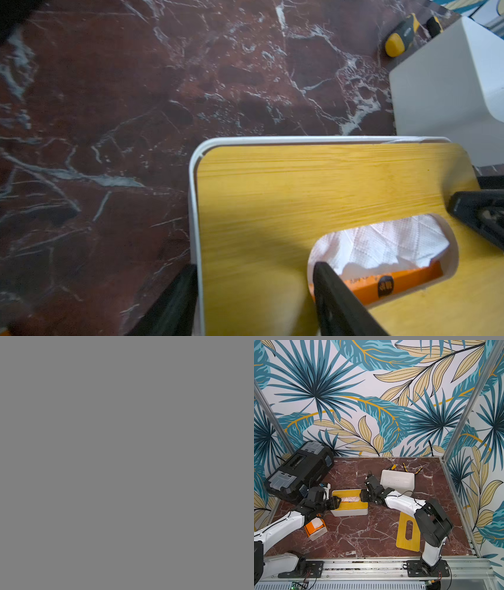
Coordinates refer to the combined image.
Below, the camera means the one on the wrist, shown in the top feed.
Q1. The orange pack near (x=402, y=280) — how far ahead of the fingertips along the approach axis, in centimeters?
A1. 1.2 centimeters

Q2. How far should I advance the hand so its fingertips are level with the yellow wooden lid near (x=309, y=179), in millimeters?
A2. 26 millimeters

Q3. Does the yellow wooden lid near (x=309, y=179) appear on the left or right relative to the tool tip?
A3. Right

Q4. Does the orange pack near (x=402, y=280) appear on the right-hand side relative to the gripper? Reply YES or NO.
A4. YES

